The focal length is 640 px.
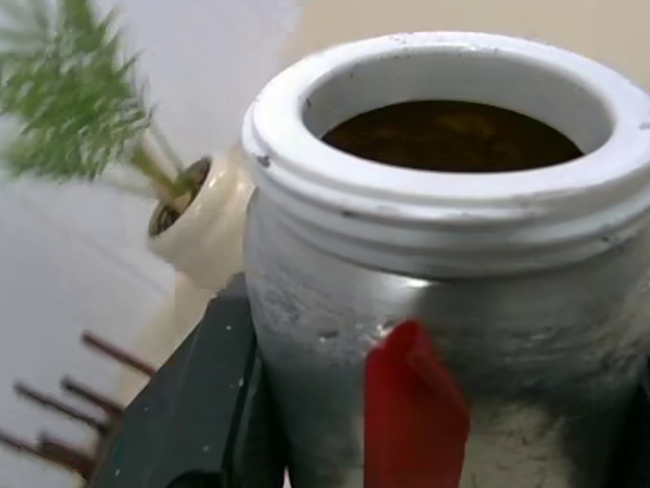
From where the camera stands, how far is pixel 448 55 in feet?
0.23

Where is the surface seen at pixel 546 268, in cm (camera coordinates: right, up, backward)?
(1.9, -0.2, -5.3)

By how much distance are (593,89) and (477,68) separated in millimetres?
13

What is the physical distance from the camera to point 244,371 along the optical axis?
6.6cm

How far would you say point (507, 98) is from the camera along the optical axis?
2.75 inches

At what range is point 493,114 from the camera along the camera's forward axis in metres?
0.07

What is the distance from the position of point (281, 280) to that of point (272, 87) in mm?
20

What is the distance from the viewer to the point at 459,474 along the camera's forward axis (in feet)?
0.20

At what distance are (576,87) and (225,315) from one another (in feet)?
0.15

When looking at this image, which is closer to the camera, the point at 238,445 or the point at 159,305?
the point at 238,445

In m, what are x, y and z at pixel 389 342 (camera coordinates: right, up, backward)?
(0.006, -0.009, -0.055)

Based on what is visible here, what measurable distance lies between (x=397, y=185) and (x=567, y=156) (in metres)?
0.03

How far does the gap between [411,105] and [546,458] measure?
41mm

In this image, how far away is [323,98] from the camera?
0.07 metres

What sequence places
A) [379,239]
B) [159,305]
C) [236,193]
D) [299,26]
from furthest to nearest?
1. [299,26]
2. [159,305]
3. [236,193]
4. [379,239]

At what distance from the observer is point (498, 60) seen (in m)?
0.07

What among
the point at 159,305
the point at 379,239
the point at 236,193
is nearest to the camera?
the point at 379,239

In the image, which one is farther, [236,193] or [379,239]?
[236,193]

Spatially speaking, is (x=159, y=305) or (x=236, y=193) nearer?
(x=236, y=193)

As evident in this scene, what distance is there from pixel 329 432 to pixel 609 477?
0.03 metres

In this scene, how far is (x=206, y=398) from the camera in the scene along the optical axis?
0.06 metres

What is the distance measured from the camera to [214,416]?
61 mm

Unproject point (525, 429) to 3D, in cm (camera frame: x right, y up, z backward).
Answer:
(1.9, -1.8, -5.9)
